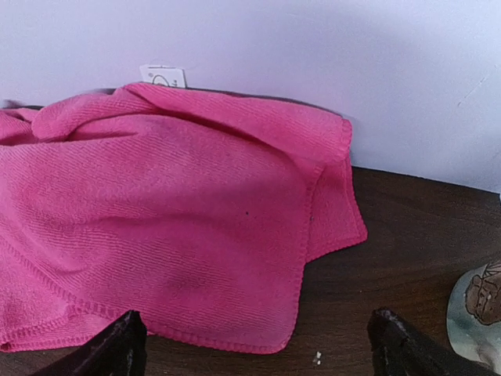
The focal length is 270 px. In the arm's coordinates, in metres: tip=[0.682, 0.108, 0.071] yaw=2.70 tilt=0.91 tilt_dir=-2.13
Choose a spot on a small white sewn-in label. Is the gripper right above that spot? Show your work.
Small white sewn-in label: at (159, 74)
Where the gripper would land: (251, 326)
Offset right in the picture ≈ -0.053 m
Offset up in the picture ≈ 0.117 m
Picture right, in the arm's axes = (cos(yaw), sin(yaw)) = (cos(2.70), sin(2.70)) = (-0.904, 0.427)
Picture up, in the arm's axes = (-sin(yaw), cos(yaw)) = (-0.427, -0.904)
Move = offset right · picture right + offset up · picture up = -0.053 · (-0.904, 0.427) + 0.117 · (-0.427, -0.904) = (-0.002, -0.128) m
New position = tip + move = (0.682, 0.108) + (-0.002, -0.128) = (0.680, -0.020) m
Distance to move = √((-0.002)² + (-0.128)²) = 0.128 m
Lined up (within 0.02 m)? 0.128 ≥ 0.02, so no
